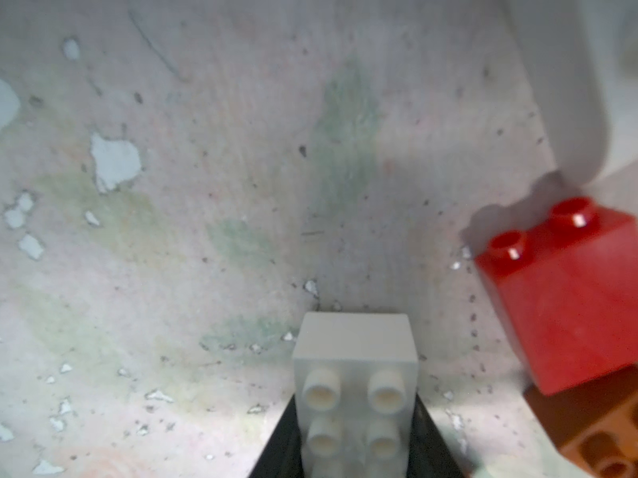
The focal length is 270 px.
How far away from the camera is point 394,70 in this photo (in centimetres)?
6.4

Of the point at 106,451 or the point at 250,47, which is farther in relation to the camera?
the point at 106,451

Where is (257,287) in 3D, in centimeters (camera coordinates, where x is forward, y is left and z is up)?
(8.7, 1.9, -1.5)

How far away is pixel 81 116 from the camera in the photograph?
8.0cm

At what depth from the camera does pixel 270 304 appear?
0.290 ft

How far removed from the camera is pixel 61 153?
0.084 meters

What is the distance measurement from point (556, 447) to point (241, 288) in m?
0.104

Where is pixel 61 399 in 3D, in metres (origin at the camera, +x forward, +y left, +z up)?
(0.116, 0.100, -0.059)

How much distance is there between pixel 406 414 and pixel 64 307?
0.115 metres

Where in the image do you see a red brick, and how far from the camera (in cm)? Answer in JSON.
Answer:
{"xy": [571, 306], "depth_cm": 5.8}

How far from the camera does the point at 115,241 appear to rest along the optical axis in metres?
0.090

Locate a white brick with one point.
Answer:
(355, 351)

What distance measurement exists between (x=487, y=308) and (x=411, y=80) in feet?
0.212

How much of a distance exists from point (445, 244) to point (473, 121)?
3.1cm

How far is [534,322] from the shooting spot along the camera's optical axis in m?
0.060

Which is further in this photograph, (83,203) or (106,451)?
(106,451)

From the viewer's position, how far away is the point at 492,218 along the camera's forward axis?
0.069m

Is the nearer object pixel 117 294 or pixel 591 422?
pixel 591 422

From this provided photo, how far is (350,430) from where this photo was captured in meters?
0.072
